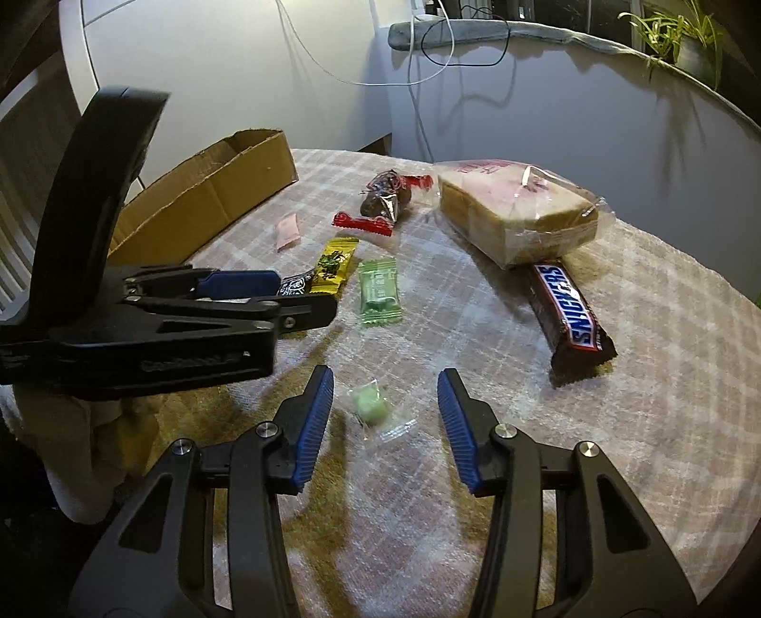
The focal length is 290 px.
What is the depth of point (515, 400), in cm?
12.6
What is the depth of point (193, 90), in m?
0.30
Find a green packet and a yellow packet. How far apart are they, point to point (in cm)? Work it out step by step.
Green packet: pixel (381, 307), depth ≈ 17.2 cm
Yellow packet: pixel (331, 266), depth ≈ 19.1 cm
Offset across the image ≈ 4.2 cm
Depth offset = 19.1 − 17.2 = 1.9 cm
Total distance = √(offset across the image² + depth offset²) = √(4.2² + 1.9²) = 4.6 cm
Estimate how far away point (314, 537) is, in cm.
9.5
